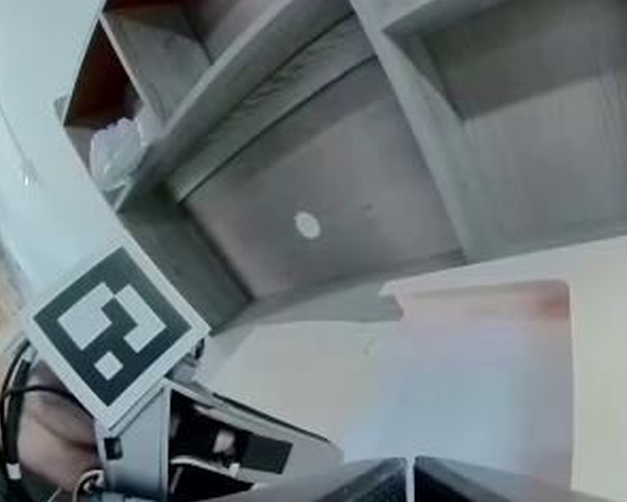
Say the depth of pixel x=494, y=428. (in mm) 167 millimetres
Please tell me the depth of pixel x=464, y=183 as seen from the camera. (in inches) 11.4 inches
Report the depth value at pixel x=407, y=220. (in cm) 45.2 centimetres
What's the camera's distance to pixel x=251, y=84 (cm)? 43.5 centimetres
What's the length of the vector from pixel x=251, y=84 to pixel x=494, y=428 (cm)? 48.1 centimetres
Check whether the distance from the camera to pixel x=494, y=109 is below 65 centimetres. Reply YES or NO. YES
